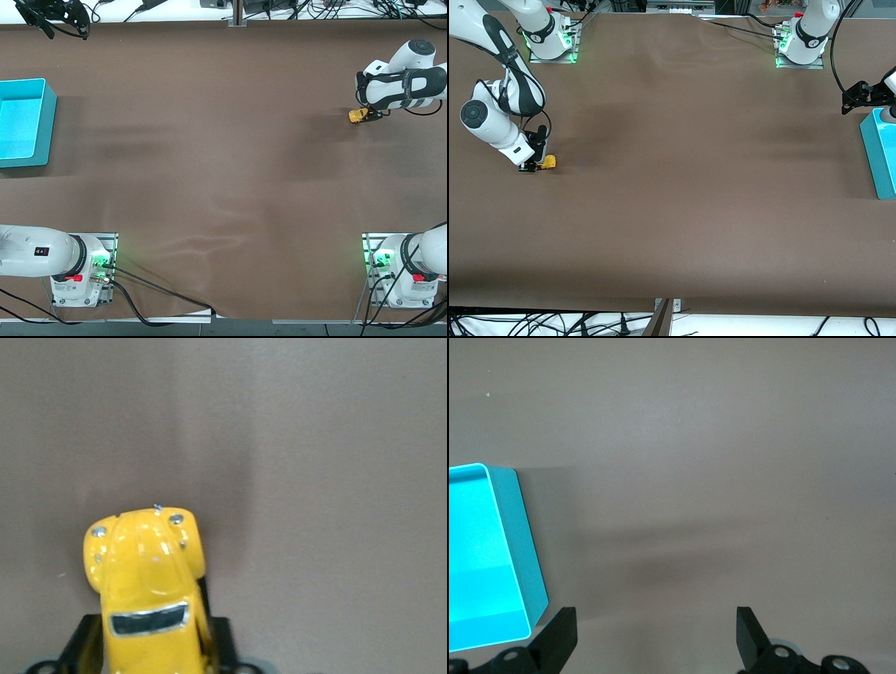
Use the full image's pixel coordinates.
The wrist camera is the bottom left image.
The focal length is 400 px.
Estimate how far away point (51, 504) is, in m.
0.173
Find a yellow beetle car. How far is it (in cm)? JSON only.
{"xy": [149, 615], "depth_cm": 14.7}
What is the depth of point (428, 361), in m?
0.166
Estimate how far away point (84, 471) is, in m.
0.171
